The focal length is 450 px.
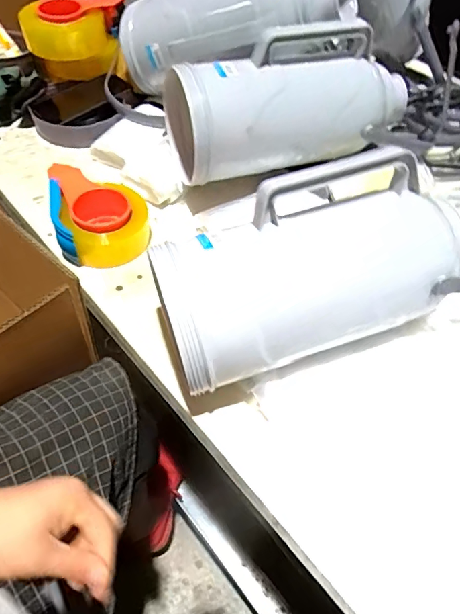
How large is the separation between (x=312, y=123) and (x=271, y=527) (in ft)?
1.670

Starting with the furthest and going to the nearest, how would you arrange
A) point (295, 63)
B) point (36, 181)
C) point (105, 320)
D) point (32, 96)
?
point (32, 96), point (36, 181), point (295, 63), point (105, 320)

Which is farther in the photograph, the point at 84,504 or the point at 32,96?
the point at 32,96

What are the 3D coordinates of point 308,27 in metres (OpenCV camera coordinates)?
(0.104, -0.373, 0.607)

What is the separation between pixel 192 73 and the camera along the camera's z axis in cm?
59.0

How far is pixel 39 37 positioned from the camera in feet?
2.686

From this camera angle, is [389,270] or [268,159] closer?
[389,270]

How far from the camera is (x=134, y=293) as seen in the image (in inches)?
23.68

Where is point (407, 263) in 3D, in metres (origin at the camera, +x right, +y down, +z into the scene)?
(0.185, -0.045, 0.473)

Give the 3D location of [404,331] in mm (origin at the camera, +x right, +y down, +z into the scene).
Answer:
(201, 28, 523)

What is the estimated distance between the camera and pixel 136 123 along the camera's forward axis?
0.771 meters

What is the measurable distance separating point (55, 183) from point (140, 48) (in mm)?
314

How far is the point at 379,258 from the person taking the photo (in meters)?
0.470

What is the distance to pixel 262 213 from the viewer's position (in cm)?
43.2

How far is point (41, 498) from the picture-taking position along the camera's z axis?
339 millimetres

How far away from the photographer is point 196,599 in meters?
0.913

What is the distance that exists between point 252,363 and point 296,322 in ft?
0.198

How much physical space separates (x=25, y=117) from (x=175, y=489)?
72.1 cm

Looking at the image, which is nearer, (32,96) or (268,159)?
(268,159)

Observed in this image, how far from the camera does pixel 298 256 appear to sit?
452mm

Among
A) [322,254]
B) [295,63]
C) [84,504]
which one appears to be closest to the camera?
[84,504]

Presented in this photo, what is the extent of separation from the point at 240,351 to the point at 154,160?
39.6 cm

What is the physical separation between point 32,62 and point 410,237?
730 mm
